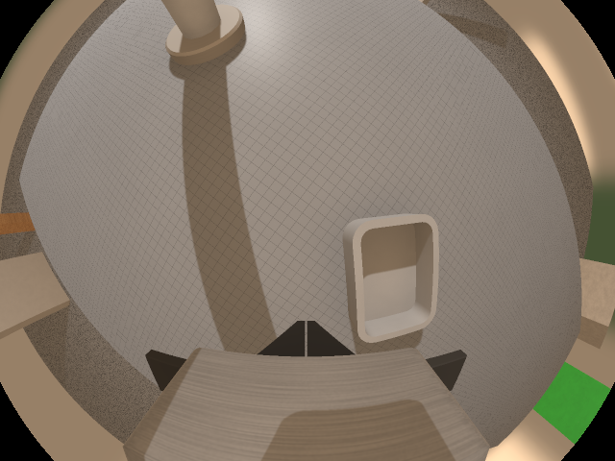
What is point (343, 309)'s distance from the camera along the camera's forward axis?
18.1 cm

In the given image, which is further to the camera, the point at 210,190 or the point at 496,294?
the point at 496,294

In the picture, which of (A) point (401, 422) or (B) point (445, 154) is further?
(B) point (445, 154)

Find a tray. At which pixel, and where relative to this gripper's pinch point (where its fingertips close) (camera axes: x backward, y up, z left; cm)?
[391,274], offset (-6.3, 1.7, -7.6)

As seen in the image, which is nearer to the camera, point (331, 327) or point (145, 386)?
point (331, 327)

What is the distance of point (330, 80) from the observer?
164 millimetres

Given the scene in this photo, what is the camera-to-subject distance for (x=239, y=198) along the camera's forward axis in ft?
0.550

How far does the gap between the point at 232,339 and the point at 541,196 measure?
484 millimetres

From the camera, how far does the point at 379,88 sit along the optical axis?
0.167 metres

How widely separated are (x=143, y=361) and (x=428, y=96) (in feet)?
1.478

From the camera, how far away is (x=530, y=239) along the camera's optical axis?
19.6cm

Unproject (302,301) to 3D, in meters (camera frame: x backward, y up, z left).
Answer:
(-0.178, -0.061, 0.005)

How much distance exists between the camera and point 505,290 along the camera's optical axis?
0.197 meters

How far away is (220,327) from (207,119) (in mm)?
193

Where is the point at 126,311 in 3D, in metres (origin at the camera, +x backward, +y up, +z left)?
(-0.167, -0.092, 0.205)

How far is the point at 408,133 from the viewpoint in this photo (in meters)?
0.172

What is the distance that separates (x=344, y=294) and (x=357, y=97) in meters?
0.180

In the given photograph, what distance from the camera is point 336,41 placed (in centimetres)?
16.0
